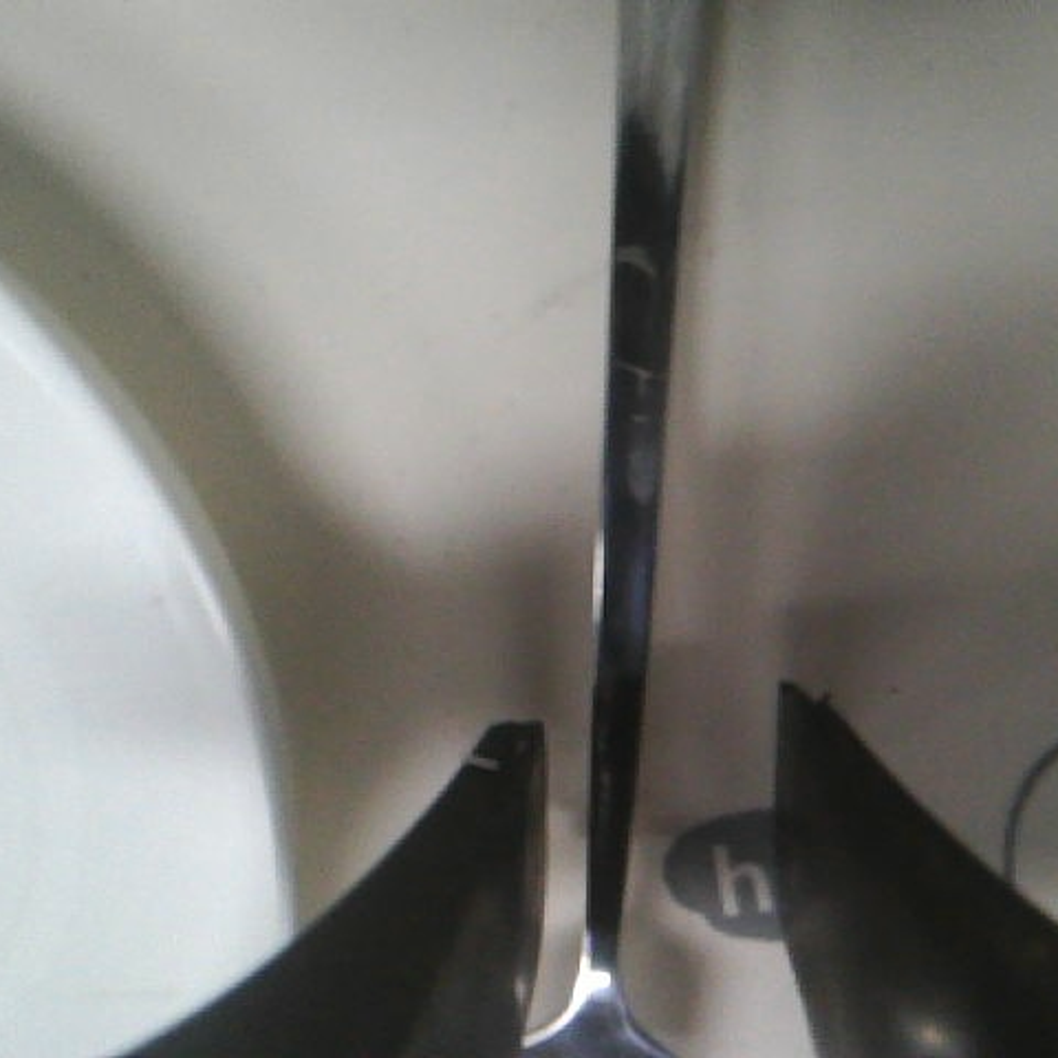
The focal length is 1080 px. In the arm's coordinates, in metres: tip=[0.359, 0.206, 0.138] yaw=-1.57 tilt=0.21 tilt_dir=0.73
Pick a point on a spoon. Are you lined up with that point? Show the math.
Spoon: at (649, 71)
Spot straight below the gripper: (689, 743)
Gap right in the image ≈ -0.003 m
Gap up in the image ≈ 0.076 m
Image right, in the arm's axes = (cos(yaw), sin(yaw)) = (cos(-1.57), sin(-1.57)) = (0.001, -1.000)
Image up, in the arm's axes = (-sin(yaw), cos(yaw)) = (1.000, 0.001)
Move = gap right × image right + gap up × image up = -0.003 × (0.001, -1.000) + 0.076 × (1.000, 0.001) = (0.076, 0.003) m
New position = tip + move = (0.359, 0.206) + (0.076, 0.003) = (0.435, 0.209) m
Length of the move = √(0.076² + 0.003²) = 0.076 m
Lined up (within 0.02 m)? 0.076 ≥ 0.02, so no
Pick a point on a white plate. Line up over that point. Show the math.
White plate: at (115, 887)
Spot straight below the gripper: (689, 743)
Gap right in the image ≈ -0.071 m
Gap up in the image ≈ -0.018 m
Image right, in the arm's axes = (cos(yaw), sin(yaw)) = (cos(-1.57), sin(-1.57)) = (0.001, -1.000)
Image up, in the arm's axes = (-sin(yaw), cos(yaw)) = (1.000, 0.001)
Move = gap right × image right + gap up × image up = -0.071 × (0.001, -1.000) + (-0.018) × (1.000, 0.001) = (-0.018, 0.071) m
New position = tip + move = (0.359, 0.206) + (-0.018, 0.071) = (0.341, 0.277) m
Length of the move = √((-0.018)² + 0.071²) = 0.073 m
Lined up before the move (within 0.02 m)? 0.073 ≥ 0.02, so no
